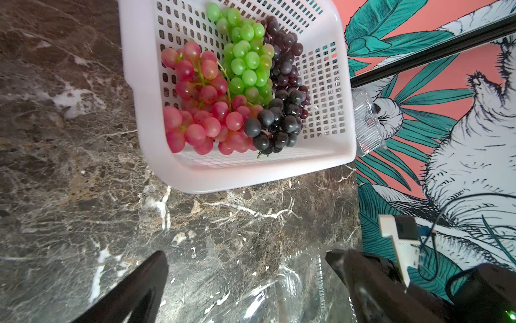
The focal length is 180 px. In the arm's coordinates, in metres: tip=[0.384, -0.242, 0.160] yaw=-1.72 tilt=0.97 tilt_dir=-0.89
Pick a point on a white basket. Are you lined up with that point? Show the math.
White basket: at (323, 139)
Spot straight below the gripper: (161, 226)
Gap right in the picture: about 0.256 m
Gap up in the picture: about 0.126 m
Picture right, in the arm's axes = (cos(yaw), sin(yaw)) = (cos(-1.72), sin(-1.72)) = (-0.149, -0.989)
Picture up, in the arm's axes = (-sin(yaw), cos(yaw)) = (0.989, -0.149)
Move = gap right * picture right + gap up * picture up = 0.256 * (-0.149, -0.989) + 0.126 * (0.989, -0.149) = (0.086, -0.272) m
Goal = tip + move = (0.384, -0.242) + (0.086, -0.272) = (0.470, -0.514) m
Length of the move = sqrt(0.086^2 + (-0.272)^2) = 0.285 m
Lined up (within 0.02 m)? 0.285 >= 0.02, so no
